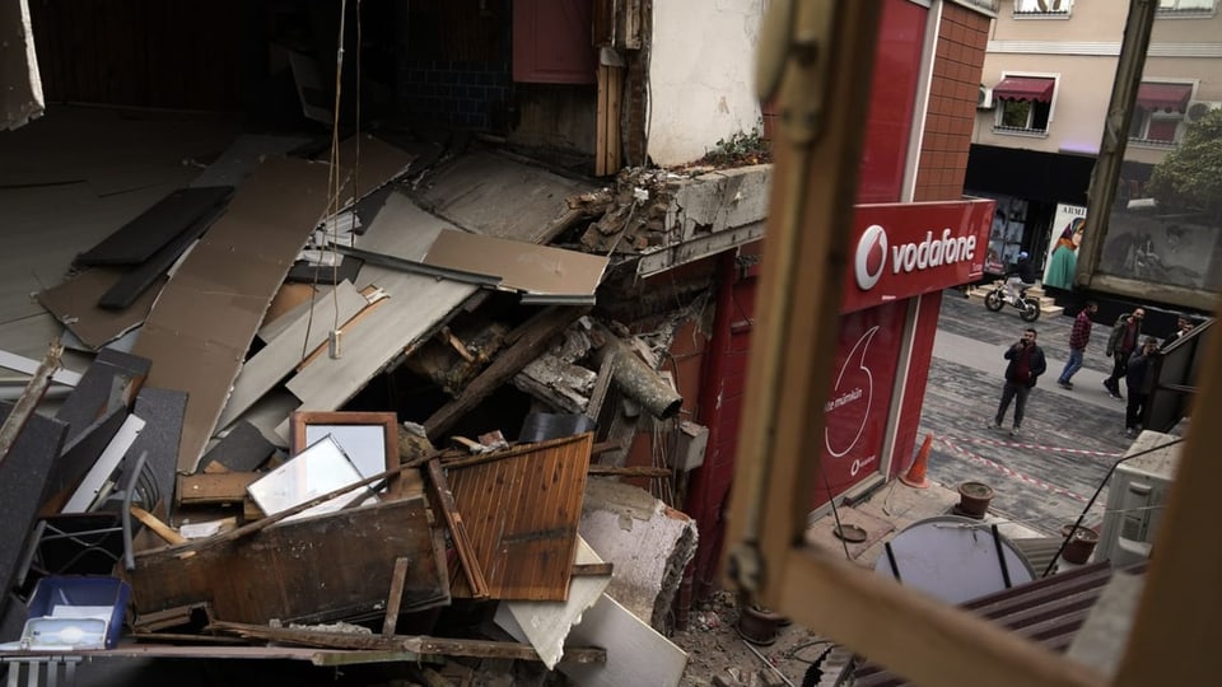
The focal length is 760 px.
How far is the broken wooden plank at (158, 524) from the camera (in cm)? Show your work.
Edges: (130, 506), (183, 544)
Physical size ≈ 39.2 cm
Apparent size = √((183 − 130)² + (544 − 506)²) = 65 px
Distance from the camera = focal length × physical size / apparent size = 760 × 39.2 / 65 = 458.3 cm
